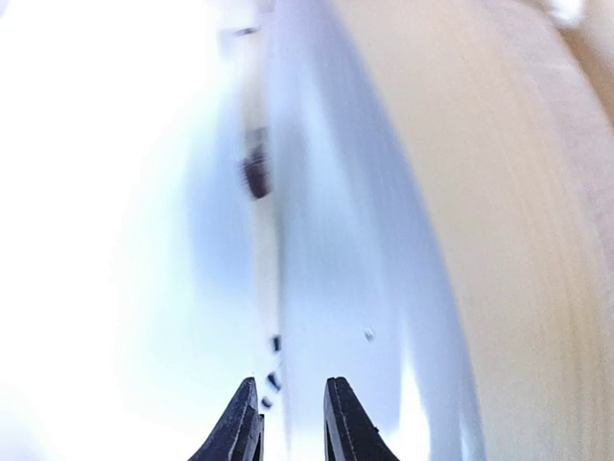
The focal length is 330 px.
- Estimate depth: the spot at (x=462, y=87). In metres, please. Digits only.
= 0.127
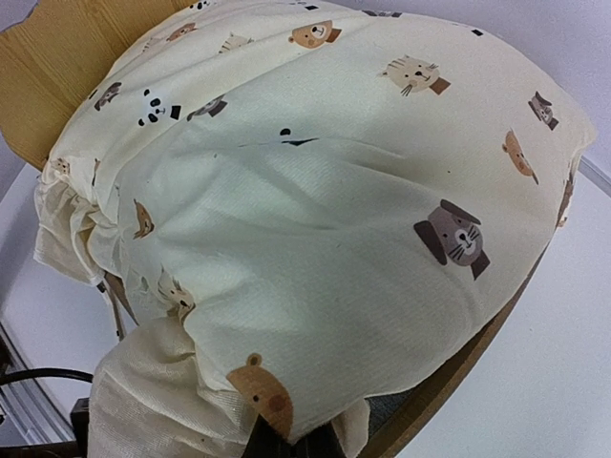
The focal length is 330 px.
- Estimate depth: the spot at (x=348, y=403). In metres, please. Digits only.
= 0.077
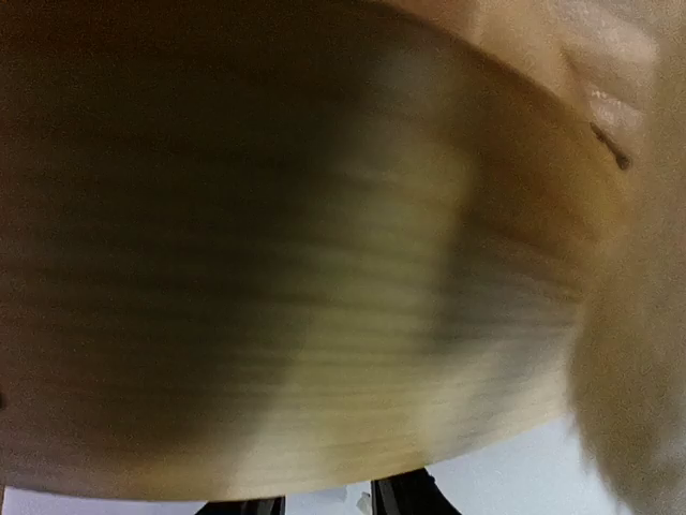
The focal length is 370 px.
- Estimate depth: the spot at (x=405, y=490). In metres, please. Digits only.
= 0.062
